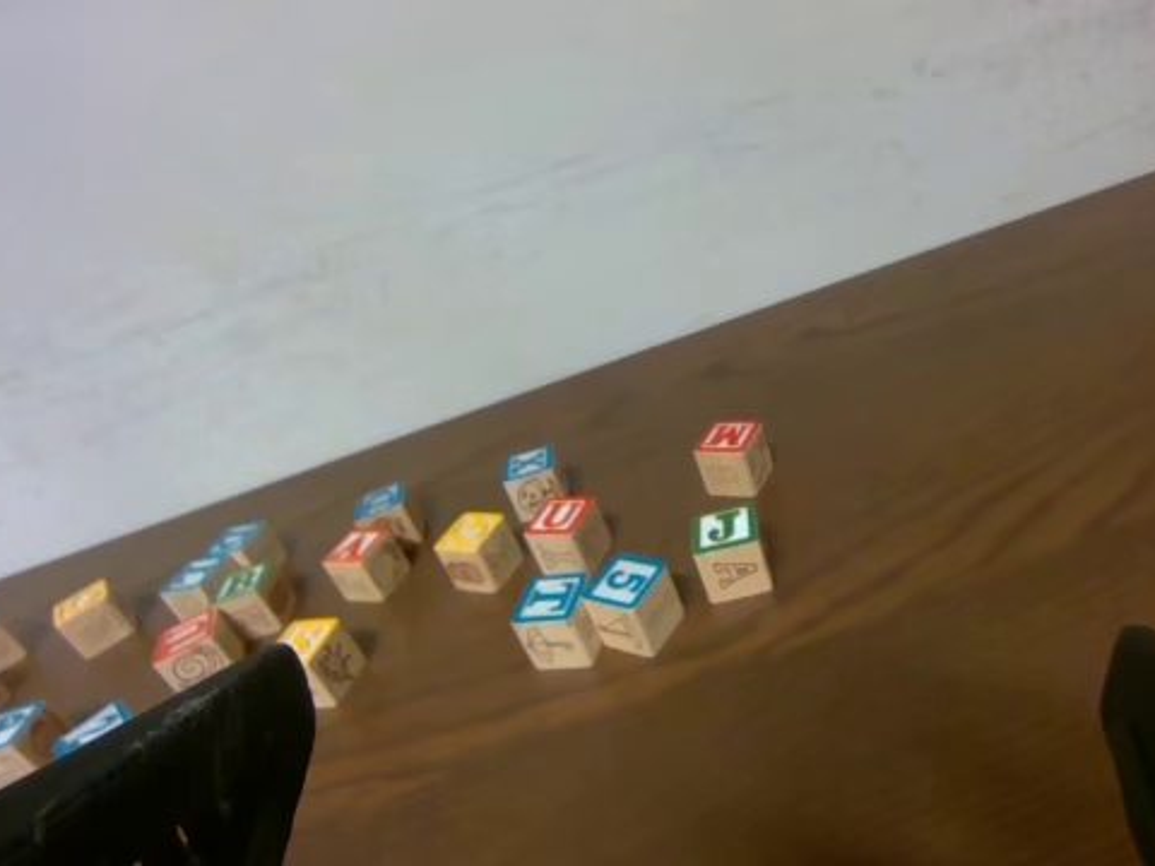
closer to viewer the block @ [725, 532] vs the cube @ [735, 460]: The block.
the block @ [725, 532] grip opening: 0.03 m.
